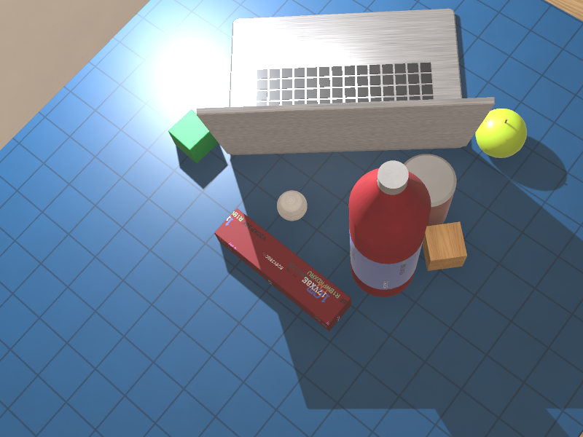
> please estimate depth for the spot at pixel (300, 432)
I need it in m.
0.924m.
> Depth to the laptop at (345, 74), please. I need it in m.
1.088m.
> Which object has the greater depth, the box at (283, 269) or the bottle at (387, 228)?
The box.
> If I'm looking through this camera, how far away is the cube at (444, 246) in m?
0.945m.
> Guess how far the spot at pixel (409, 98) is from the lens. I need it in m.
1.065m.
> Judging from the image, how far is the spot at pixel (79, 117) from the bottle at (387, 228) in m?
0.591m.
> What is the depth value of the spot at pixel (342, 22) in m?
1.122m.
